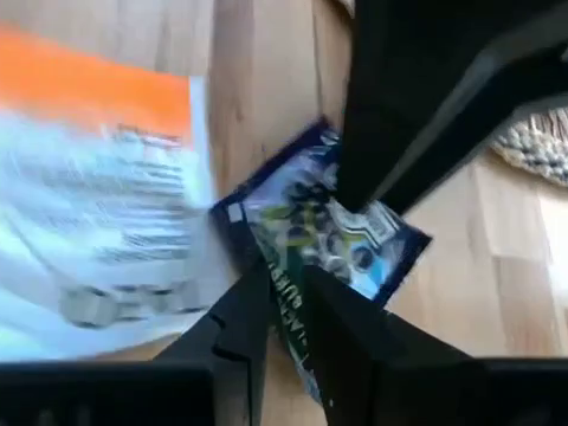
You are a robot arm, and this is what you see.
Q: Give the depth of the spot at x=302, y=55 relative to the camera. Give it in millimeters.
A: 161 millimeters
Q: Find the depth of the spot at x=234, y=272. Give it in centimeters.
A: 11.7 centimeters
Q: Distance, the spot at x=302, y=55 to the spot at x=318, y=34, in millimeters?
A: 16 millimeters
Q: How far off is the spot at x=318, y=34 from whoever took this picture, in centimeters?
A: 16.9 centimeters
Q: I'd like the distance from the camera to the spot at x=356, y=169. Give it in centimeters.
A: 11.9 centimeters
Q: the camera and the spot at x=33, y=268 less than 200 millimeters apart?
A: yes
